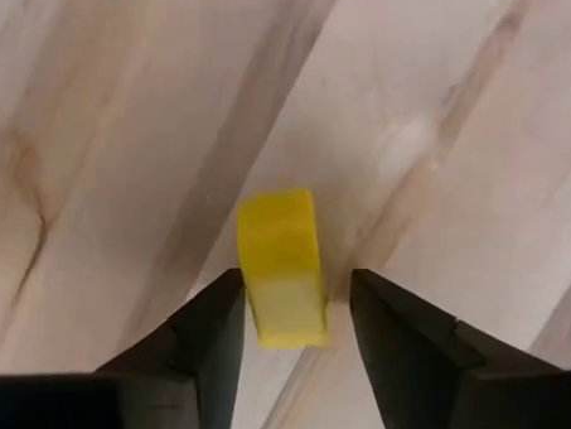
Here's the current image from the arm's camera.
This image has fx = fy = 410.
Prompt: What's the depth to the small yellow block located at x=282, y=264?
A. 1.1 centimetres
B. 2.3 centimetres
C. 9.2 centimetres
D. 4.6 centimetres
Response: C

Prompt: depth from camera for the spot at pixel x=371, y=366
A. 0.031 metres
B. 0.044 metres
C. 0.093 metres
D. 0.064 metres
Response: C

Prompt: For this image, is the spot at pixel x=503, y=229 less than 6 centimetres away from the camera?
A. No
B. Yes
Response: A

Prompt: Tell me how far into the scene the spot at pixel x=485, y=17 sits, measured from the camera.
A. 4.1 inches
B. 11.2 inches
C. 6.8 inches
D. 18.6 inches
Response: A

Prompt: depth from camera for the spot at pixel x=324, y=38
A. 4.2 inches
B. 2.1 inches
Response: A

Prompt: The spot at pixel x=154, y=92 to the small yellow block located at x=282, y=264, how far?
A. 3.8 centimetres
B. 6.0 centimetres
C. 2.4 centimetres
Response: B

